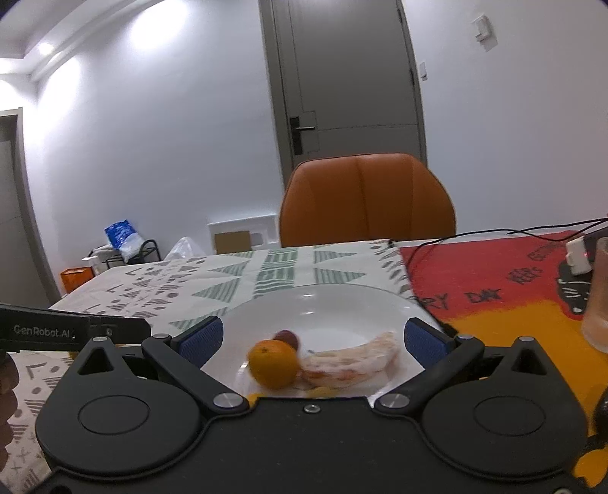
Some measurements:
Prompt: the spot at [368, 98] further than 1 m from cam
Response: yes

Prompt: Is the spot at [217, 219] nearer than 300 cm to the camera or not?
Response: yes

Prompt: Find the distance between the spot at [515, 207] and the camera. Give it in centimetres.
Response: 77.5 cm

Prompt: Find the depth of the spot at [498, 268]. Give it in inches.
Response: 14.1 in

